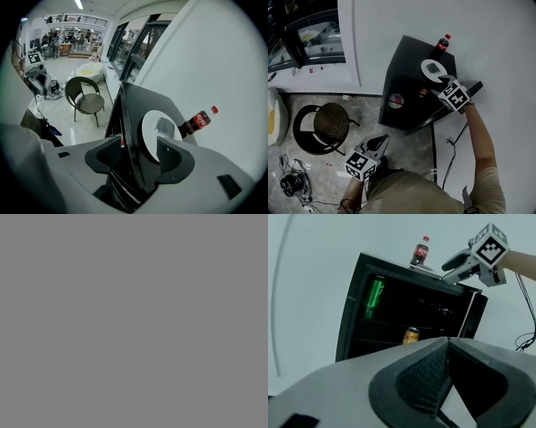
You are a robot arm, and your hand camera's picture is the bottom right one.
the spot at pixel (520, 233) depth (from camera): 19.1 inches
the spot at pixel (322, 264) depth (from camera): 22.7 inches
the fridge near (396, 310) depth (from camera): 25.3 inches
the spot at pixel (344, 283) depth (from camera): 26.0 inches
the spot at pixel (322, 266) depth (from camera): 22.8 inches
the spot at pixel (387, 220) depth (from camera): 22.7 inches
